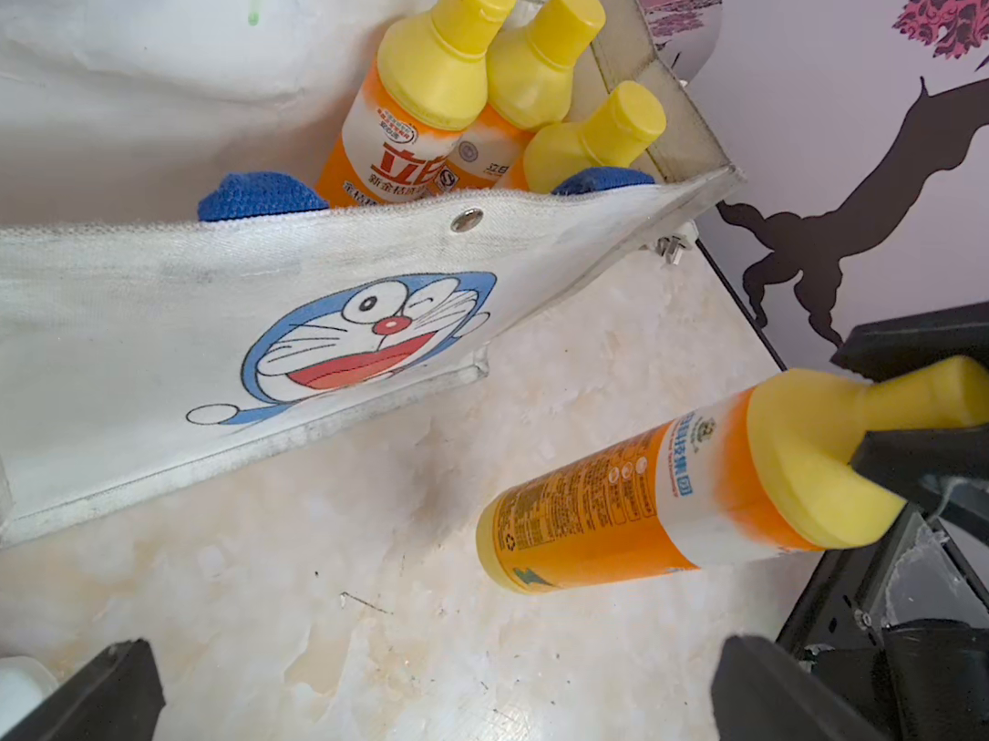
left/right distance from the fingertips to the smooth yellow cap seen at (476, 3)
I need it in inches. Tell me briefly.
About 0.7in to the right.
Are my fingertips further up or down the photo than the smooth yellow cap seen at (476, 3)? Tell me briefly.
In the photo, the fingertips appear further down.
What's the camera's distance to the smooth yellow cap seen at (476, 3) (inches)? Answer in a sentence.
I'd estimate 9.6in.
